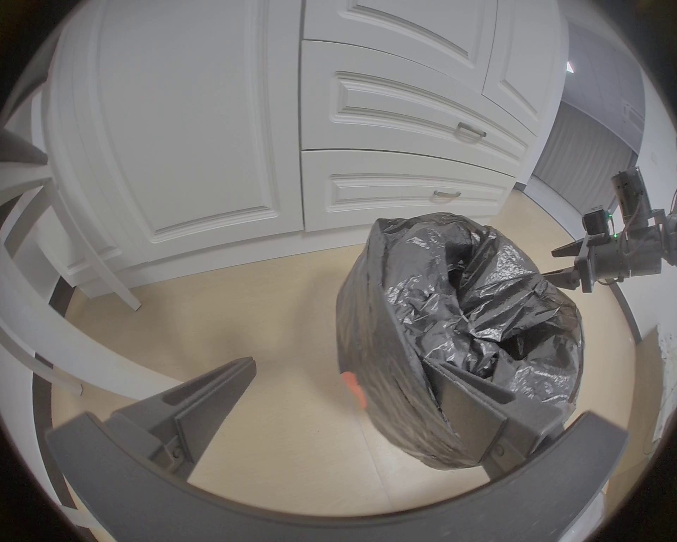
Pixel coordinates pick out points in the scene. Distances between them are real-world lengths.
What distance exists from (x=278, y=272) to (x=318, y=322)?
0.541ft

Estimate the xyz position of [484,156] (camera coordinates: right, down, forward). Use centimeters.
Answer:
(41.1, -32.4, 37.2)

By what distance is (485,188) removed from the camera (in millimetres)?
470

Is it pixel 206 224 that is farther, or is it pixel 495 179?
pixel 495 179

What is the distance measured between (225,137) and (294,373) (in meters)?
0.414

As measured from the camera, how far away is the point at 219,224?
331 millimetres

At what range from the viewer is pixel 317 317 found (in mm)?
370

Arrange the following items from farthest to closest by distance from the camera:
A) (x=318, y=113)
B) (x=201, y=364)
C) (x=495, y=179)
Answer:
(x=495, y=179) → (x=201, y=364) → (x=318, y=113)

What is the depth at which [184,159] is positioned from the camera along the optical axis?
0.215 meters

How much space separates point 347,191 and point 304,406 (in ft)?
1.365

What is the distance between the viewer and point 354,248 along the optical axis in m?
0.511

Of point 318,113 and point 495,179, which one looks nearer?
point 318,113

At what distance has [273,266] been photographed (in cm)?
44.7

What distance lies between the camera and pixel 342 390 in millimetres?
282

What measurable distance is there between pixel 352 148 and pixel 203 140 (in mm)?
256

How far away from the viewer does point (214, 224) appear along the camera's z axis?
0.326 m

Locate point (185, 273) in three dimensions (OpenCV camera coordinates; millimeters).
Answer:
(-402, 4, 397)

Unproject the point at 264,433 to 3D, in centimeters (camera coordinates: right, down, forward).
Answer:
(-12.0, 26.3, 22.4)

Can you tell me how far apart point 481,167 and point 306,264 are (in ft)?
1.896

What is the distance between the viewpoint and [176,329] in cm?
31.4

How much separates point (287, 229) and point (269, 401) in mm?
343

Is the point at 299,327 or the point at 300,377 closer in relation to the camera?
the point at 300,377

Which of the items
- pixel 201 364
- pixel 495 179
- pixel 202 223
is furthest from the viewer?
pixel 495 179
